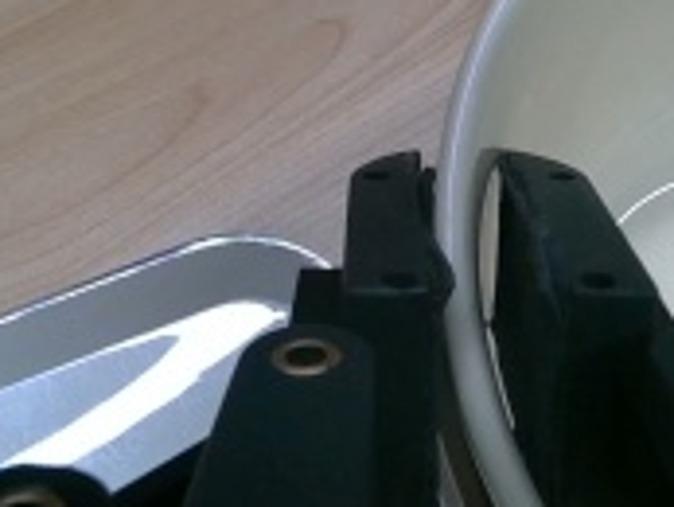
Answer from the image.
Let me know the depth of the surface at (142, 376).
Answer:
19.0 cm
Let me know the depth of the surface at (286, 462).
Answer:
6.2 cm
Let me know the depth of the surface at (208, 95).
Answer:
22.3 cm
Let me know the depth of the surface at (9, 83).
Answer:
23.0 cm
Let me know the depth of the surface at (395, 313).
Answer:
8.0 cm
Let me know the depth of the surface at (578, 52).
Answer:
14.2 cm
